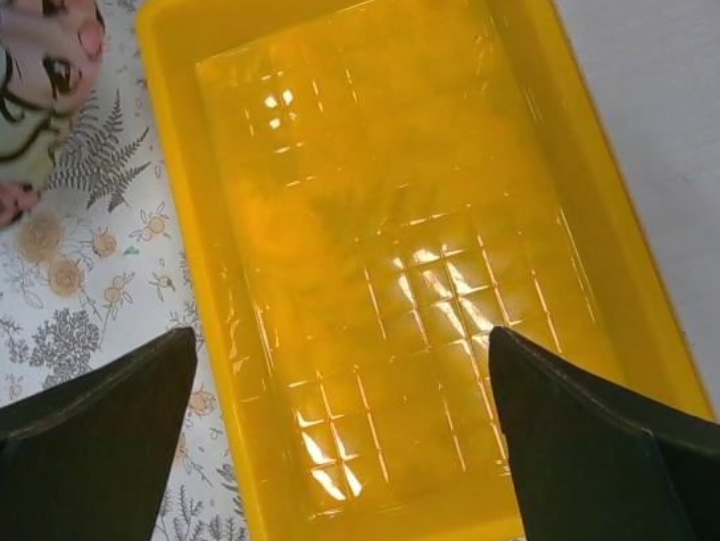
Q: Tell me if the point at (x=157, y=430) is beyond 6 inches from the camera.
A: Nope
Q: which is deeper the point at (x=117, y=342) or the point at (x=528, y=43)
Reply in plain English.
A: Farther: the point at (x=117, y=342)
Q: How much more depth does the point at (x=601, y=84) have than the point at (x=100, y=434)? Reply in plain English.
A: About 7.8 inches further away.
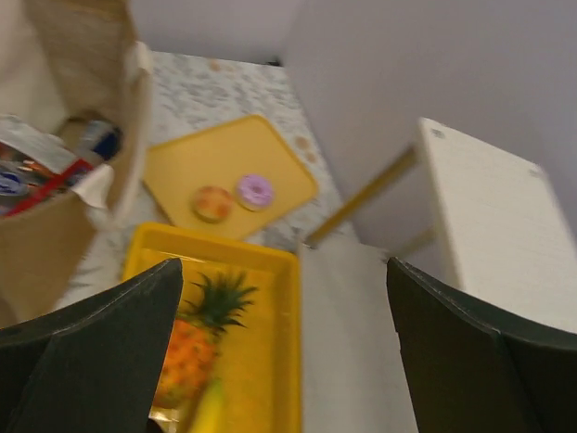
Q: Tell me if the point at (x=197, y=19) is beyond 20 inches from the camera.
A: Yep
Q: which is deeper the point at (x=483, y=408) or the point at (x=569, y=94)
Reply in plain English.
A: Farther: the point at (x=569, y=94)
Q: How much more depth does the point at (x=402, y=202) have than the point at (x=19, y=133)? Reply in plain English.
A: About 9.0 inches further away.
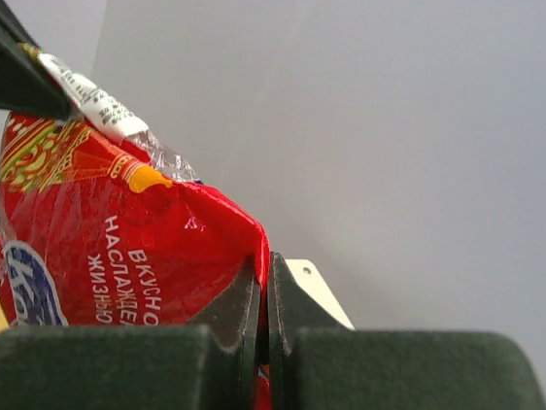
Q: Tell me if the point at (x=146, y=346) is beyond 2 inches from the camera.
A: Nope
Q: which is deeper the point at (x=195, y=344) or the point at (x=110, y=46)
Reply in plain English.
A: Farther: the point at (x=110, y=46)
